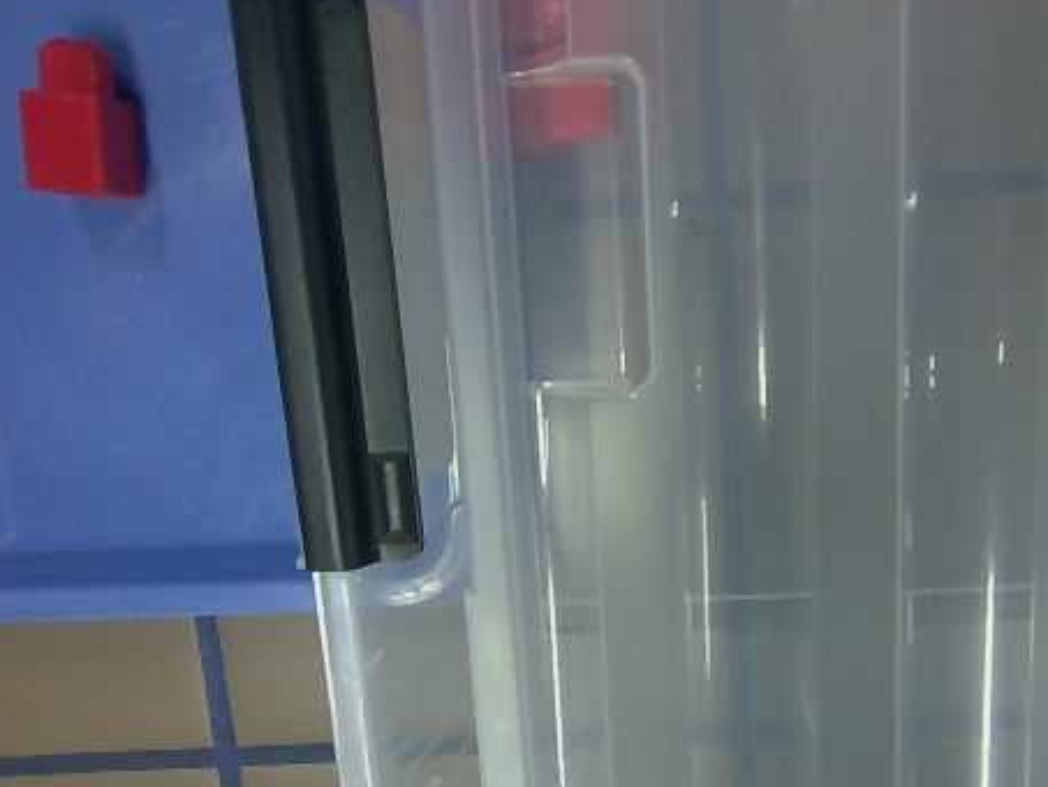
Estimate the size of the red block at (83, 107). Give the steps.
Real span ~ 5.9 cm
Edge pixels: (83, 38), (83, 195)
Span in pixels = 195 - 38 = 157 px
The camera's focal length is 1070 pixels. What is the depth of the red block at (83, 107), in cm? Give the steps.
Depth = focal length * real span / span in pixels = 1070 * 5.9 / 157 = 40.2 cm
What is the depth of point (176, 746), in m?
0.478
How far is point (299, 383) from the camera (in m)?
0.263
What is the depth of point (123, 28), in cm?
41.0
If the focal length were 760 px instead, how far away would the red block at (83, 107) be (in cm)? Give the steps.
Depth = focal length * real span / span in pixels = 760 * 5.9 / 157 = 28.6 cm
